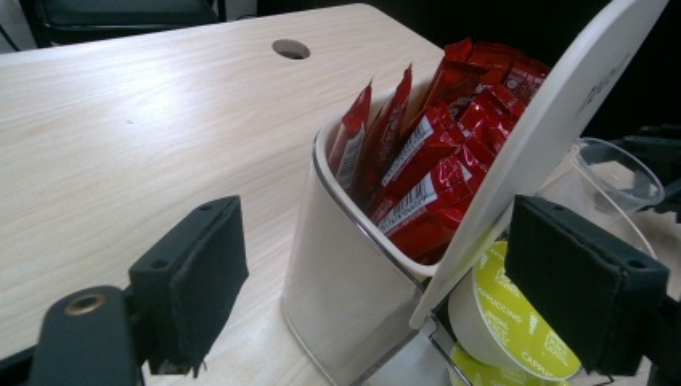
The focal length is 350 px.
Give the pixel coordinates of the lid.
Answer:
(554,121)

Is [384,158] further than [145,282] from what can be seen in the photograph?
Yes

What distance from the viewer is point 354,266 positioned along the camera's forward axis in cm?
13.0

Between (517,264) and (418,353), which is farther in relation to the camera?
(418,353)

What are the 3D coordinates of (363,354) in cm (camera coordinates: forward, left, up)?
(15.5, -1.0, -7.2)

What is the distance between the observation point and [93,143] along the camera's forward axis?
0.276 metres

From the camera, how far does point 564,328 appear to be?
0.073 meters

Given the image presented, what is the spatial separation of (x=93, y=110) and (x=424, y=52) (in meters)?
0.448

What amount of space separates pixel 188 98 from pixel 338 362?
0.280 m

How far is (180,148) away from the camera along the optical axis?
0.966ft

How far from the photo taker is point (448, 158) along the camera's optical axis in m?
0.126

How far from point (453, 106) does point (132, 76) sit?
314 mm

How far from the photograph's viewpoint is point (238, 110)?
34.6cm

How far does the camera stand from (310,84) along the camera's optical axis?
407mm

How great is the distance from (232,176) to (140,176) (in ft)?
0.222

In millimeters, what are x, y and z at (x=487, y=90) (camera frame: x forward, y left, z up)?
(167, -70, 49)

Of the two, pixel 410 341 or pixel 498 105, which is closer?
pixel 410 341

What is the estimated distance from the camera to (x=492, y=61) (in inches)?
7.47
